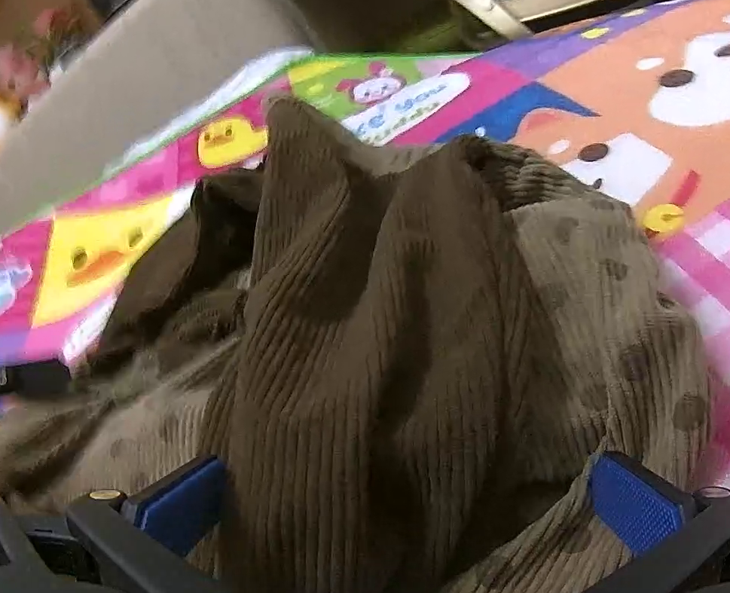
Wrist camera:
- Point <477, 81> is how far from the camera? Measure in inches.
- 15.5 in
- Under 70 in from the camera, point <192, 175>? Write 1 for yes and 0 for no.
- 1
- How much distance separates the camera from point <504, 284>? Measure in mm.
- 162 mm
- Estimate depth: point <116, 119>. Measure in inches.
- 54.5 in
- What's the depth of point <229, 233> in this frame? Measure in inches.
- 13.7 in
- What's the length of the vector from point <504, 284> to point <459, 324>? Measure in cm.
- 1.8 cm
